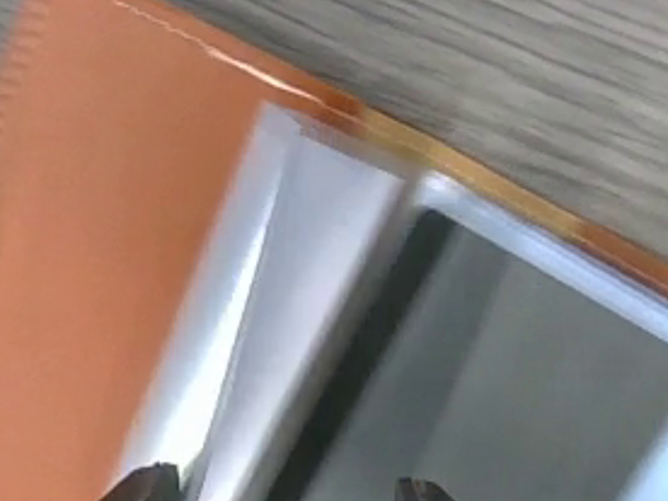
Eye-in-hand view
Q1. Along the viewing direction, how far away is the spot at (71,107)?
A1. Estimated at 176 mm.

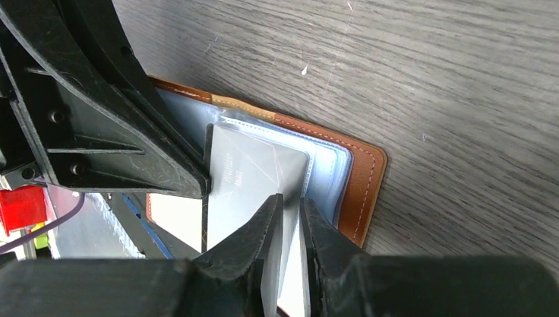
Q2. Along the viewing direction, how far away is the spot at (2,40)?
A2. Estimated at 142 mm.

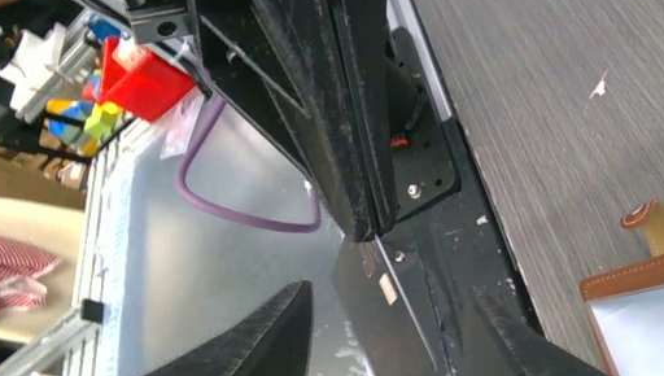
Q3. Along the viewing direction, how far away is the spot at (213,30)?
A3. Estimated at 172 mm.

